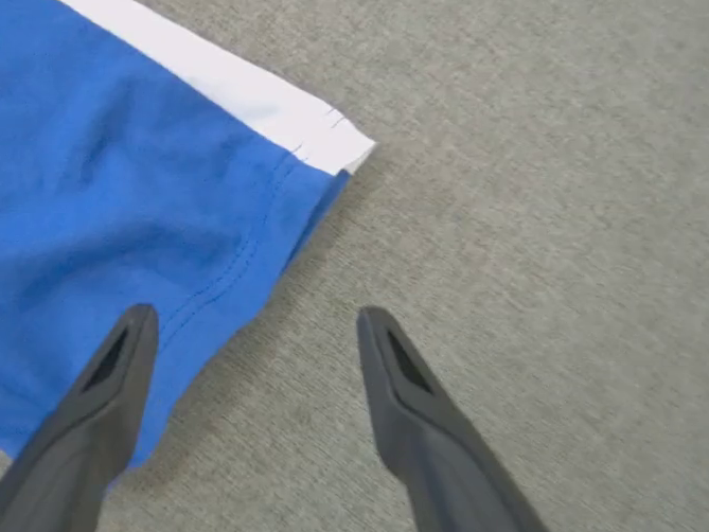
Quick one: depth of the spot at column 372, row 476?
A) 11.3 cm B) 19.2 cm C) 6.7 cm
B) 19.2 cm
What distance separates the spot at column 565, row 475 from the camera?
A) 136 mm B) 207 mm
B) 207 mm
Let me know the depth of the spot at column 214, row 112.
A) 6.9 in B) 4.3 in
A) 6.9 in
